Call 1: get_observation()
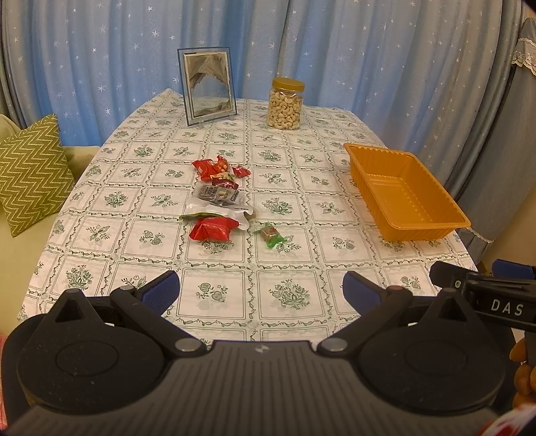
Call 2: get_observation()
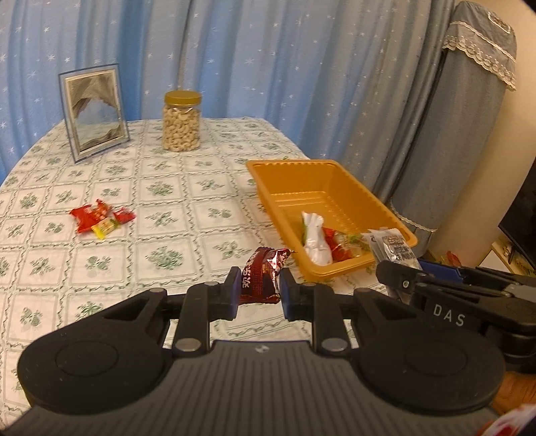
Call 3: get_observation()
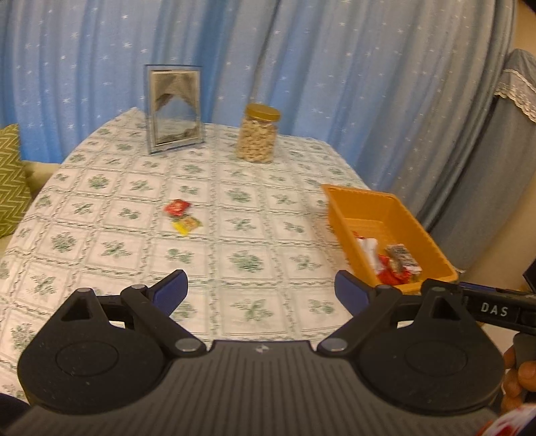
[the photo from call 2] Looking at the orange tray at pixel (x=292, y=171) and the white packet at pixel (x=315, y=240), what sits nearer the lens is the white packet.
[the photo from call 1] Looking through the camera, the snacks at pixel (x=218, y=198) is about 0.415 m away.
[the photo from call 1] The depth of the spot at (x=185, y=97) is 0.594 m.
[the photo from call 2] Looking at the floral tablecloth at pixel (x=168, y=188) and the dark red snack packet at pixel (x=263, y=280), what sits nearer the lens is the dark red snack packet.
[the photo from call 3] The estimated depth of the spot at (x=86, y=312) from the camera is 0.074 m.
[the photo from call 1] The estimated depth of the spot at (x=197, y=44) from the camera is 0.772 m.
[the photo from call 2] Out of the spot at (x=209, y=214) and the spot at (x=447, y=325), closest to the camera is the spot at (x=447, y=325).
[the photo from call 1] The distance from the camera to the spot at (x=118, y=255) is 0.325 m.
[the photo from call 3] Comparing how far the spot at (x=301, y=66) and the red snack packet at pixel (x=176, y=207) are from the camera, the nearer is the red snack packet at pixel (x=176, y=207).
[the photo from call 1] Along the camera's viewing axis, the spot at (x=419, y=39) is 0.720 m out.
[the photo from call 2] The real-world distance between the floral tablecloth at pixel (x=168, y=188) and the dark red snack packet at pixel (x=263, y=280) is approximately 0.372 m.
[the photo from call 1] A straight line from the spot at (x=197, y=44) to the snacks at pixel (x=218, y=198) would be 0.723 m long.
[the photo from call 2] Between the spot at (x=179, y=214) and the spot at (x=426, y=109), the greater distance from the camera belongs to the spot at (x=426, y=109).
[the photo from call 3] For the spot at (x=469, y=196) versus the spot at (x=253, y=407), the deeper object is the spot at (x=469, y=196).
